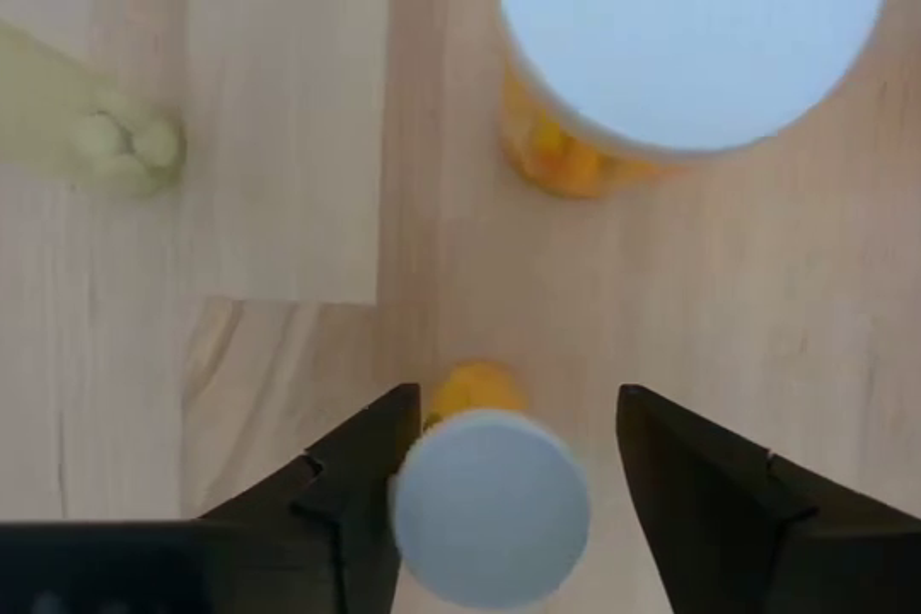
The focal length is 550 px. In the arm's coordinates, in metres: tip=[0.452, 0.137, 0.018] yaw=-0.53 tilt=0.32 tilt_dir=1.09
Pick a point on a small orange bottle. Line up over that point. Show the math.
Small orange bottle: at (490, 509)
Going straight down, the gripper lands at: (530, 404)
Offset right in the picture ≈ -0.008 m
Offset up in the picture ≈ -0.007 m
Picture right, in the arm's axes = (cos(yaw), sin(yaw)) = (cos(-0.53), sin(-0.53)) = (0.863, -0.506)
Picture up, in the arm's axes = (-sin(yaw), cos(yaw)) = (0.506, 0.863)
Move = offset right × picture right + offset up × picture up = -0.008 × (0.863, -0.506) + (-0.007) × (0.506, 0.863) = (-0.010, -0.002) m
Target = tip + move = (0.452, 0.137) + (-0.010, -0.002) = (0.442, 0.135) m
Distance to move = √((-0.010)² + (-0.002)²) = 0.010 m
Lined up before the move (within 0.02 m)? 0.010 < 0.02, so yes
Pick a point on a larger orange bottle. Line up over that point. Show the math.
Larger orange bottle: at (681, 69)
Going straight down, the gripper lands at: (530, 404)
Offset right in the picture ≈ 0.015 m
Offset up in the picture ≈ 0.048 m
Picture right, in the arm's axes = (cos(yaw), sin(yaw)) = (cos(-0.53), sin(-0.53)) = (0.863, -0.506)
Picture up, in the arm's axes = (-sin(yaw), cos(yaw)) = (0.506, 0.863)
Move = offset right × picture right + offset up × picture up = 0.015 × (0.863, -0.506) + 0.048 × (0.506, 0.863) = (0.037, 0.034) m
Target = tip + move = (0.452, 0.137) + (0.037, 0.034) = (0.489, 0.171) m
Distance to move = √(0.037² + 0.034²) = 0.050 m
Lined up before the move (within 0.02 m)? 0.050 ≥ 0.02, so no
